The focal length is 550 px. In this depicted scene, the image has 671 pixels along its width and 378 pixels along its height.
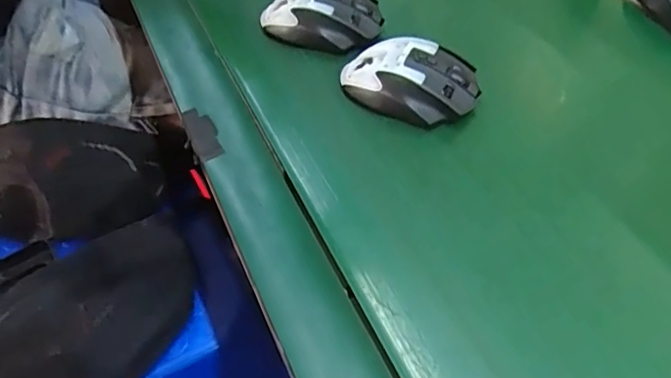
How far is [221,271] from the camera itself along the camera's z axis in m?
0.585

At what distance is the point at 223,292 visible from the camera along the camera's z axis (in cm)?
58.2

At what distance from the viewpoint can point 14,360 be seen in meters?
0.476

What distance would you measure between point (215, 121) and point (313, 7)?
0.144 m

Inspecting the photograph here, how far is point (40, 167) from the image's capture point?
0.604m

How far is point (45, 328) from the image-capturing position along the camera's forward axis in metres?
0.485

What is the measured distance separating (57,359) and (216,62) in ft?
0.974

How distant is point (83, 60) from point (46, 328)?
0.414m

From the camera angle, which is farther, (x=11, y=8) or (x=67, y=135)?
(x=11, y=8)

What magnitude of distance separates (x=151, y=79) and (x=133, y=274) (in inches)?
12.48

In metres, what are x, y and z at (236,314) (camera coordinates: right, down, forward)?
(-0.104, 0.132, 0.585)

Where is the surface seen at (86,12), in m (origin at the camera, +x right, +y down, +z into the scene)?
(-0.394, -0.279, 0.867)

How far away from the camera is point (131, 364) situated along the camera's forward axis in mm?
517

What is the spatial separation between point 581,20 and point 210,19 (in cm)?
47.7

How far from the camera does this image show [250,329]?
0.588 metres

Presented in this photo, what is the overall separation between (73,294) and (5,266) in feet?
0.473

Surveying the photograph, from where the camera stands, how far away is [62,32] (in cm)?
75.5

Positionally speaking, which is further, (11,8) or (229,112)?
(11,8)

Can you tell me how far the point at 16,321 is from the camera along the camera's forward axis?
47.8 centimetres

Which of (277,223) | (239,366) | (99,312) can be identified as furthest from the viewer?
(239,366)

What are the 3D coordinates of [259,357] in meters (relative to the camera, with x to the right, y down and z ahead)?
(-0.081, 0.182, 0.597)

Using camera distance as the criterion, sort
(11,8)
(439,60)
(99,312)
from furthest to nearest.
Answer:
(11,8), (99,312), (439,60)

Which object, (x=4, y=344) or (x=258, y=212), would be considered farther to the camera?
(x=4, y=344)
